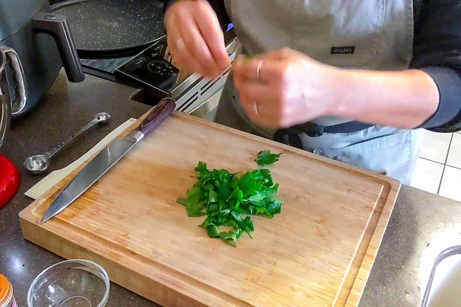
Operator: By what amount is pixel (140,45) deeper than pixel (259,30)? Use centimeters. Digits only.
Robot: 22.8
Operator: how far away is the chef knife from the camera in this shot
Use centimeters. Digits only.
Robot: 108.5
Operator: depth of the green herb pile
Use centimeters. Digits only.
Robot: 101.5
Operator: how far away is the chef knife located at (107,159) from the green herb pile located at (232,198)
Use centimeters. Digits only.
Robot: 21.6
